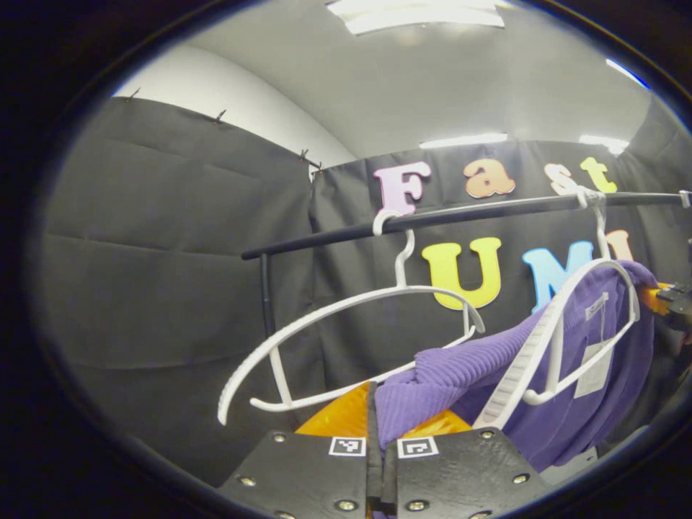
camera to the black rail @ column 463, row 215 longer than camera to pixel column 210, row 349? No.
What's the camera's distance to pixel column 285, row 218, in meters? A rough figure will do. 1.12
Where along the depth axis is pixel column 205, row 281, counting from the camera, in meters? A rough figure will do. 0.70
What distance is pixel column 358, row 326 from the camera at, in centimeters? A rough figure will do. 93
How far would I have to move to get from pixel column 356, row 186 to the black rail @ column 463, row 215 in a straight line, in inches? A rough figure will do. 43
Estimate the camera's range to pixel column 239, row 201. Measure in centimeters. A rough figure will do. 91
